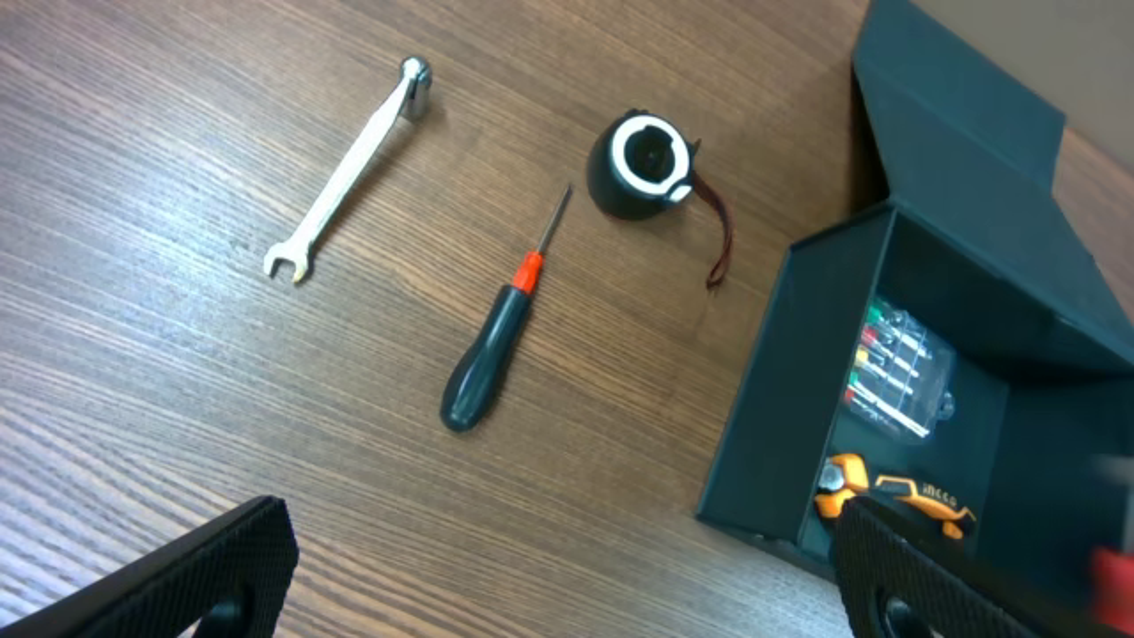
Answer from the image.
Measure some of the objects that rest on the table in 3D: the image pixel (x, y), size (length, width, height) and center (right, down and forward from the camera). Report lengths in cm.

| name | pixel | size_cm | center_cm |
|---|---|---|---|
| silver wrench | [410, 98] | [12.0, 2.0, 3.2] | [-10.4, -7.2, 27.8] |
| black jeweler's loupe | [640, 167] | [5.4, 5.1, 3.5] | [3.7, -8.1, 32.2] |

